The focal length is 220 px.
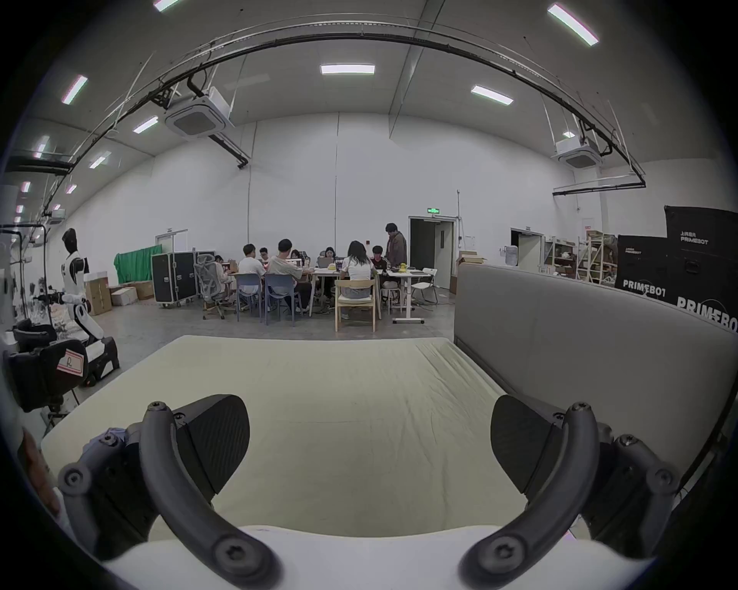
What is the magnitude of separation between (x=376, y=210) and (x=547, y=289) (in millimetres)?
5771

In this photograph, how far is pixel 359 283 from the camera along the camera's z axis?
2.813 meters

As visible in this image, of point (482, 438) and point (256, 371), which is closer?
point (482, 438)

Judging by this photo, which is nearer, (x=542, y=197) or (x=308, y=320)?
(x=308, y=320)

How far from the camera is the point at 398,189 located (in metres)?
5.769

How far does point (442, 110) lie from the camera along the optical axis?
4741 millimetres

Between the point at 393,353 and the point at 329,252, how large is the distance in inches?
158.95

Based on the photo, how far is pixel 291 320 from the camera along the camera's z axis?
3.469 meters

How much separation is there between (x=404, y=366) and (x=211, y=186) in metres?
7.556

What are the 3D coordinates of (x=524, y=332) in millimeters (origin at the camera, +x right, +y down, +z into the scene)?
(594, 140, 695)

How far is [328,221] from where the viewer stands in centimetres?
574.9

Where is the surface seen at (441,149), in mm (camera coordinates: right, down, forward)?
(2277, -4557, 5612)

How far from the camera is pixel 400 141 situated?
17.972 ft

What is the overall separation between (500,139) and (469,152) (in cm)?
167.6

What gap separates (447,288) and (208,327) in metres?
6.506

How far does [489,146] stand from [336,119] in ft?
16.901

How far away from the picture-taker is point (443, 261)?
684.4 centimetres

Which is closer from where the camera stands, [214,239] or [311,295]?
[311,295]

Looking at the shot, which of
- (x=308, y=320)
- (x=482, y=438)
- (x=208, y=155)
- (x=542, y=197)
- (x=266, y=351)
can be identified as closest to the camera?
(x=482, y=438)

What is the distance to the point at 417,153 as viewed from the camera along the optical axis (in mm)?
5598

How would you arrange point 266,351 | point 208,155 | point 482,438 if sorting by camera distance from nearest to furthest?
point 482,438 → point 266,351 → point 208,155

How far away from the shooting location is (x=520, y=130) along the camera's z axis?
4708mm

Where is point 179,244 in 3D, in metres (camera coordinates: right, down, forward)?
(-6.271, -1.683, 5.353)
